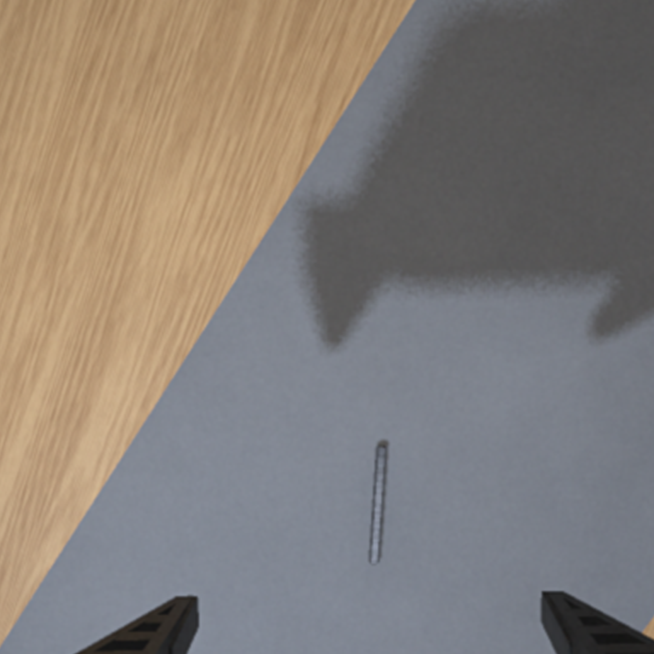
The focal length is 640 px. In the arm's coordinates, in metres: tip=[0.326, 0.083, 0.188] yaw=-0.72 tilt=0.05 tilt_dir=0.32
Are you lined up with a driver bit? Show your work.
Driver bit: pixel (377, 503)
Where the gripper would land: (362, 484)
Gap right in the image ≈ 0.006 m
Gap up in the image ≈ -0.007 m
Image right, in the arm's axes = (cos(yaw), sin(yaw)) = (cos(-0.72), sin(-0.72)) = (0.752, -0.659)
Image up, in the arm's axes = (-sin(yaw), cos(yaw)) = (0.659, 0.752)
Move = gap right × image right + gap up × image up = 0.006 × (0.752, -0.659) + (-0.007) × (0.659, 0.752) = (0.000, -0.009) m
Target = tip + move = (0.326, 0.083) + (0.000, -0.009) = (0.326, 0.074) m
Length of the move = √(0.000² + (-0.009)²) = 0.009 m
Lined up (within 0.02 m)? 0.009 < 0.02, so yes
